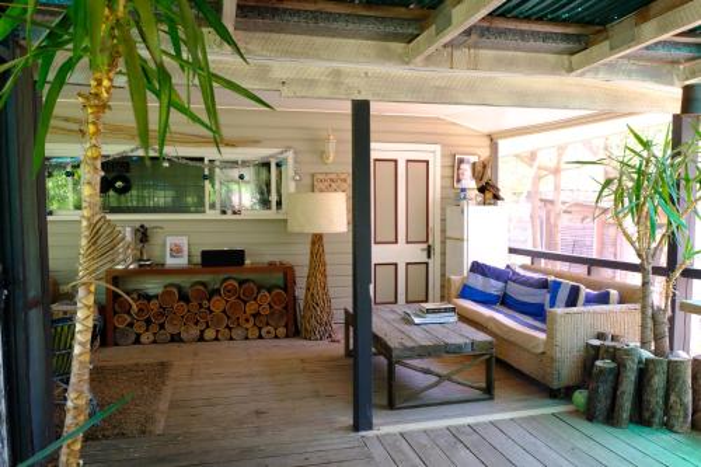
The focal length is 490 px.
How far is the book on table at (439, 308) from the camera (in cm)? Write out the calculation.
Opposite edges: (418, 309), (456, 308)
True size: about 31.2 cm
Apparent size = sqrt((456 - 418)^2 + (309 - 308)^2) = 38 px
Distance from the camera = focal length * true size / apparent size = 490 * 31.2 / 38 = 402.3 cm
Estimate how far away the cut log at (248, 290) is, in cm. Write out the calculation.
Opposite edges: (248, 280), (248, 301)
True size: about 23.6 cm
Apparent size = 301 - 280 = 21 px
Distance from the camera = focal length * true size / apparent size = 490 * 23.6 / 21 = 550.7 cm
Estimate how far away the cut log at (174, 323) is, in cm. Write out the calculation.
Opposite edges: (173, 313), (173, 334)
True size: about 22.1 cm
Apparent size = 334 - 313 = 21 px
Distance from the camera = focal length * true size / apparent size = 490 * 22.1 / 21 = 515.7 cm
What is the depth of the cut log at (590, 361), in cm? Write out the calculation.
Opposite edges: (594, 338), (585, 386)
True size: about 34.2 cm
Apparent size = sqrt((594 - 585)^2 + (386 - 338)^2) = 49 px
Distance from the camera = focal length * true size / apparent size = 490 * 34.2 / 49 = 342.0 cm
